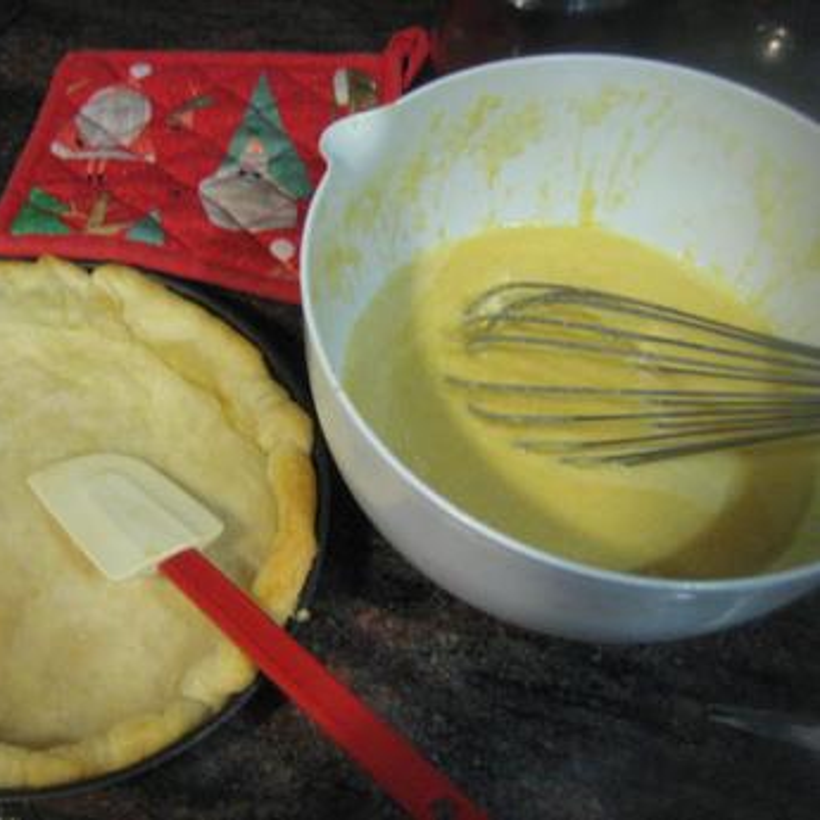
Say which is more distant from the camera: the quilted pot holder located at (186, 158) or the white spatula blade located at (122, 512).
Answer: The quilted pot holder
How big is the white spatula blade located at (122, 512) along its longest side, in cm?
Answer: Around 8.0 centimetres
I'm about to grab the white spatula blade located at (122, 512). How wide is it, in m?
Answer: Around 0.049 metres
